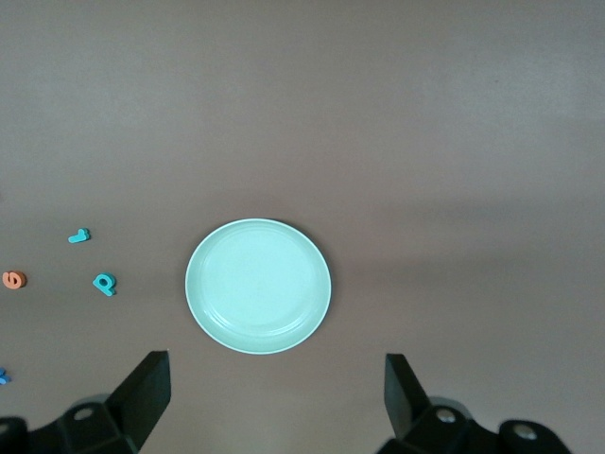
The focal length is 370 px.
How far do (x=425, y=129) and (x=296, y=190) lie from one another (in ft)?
0.61

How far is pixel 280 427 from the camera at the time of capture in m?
0.58

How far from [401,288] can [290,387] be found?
0.753 ft

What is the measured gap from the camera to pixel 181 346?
54.7 centimetres

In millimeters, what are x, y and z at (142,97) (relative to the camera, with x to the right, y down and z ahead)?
(-208, -167, 464)

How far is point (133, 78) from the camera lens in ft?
1.51

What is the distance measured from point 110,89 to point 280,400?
0.50 m

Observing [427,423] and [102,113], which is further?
[102,113]

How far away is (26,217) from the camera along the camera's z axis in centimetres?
50.1

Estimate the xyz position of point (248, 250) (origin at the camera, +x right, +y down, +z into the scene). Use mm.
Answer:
(-78, 30, 506)

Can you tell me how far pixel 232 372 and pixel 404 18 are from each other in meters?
0.54

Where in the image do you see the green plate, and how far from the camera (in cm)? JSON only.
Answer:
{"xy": [257, 287], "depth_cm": 52.0}

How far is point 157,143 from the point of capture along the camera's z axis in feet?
1.57

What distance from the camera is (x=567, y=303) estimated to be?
528mm

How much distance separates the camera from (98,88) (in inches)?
18.18

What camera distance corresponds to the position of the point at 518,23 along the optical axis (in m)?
0.44

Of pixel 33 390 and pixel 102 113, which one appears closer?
pixel 102 113

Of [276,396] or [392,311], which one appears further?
[276,396]
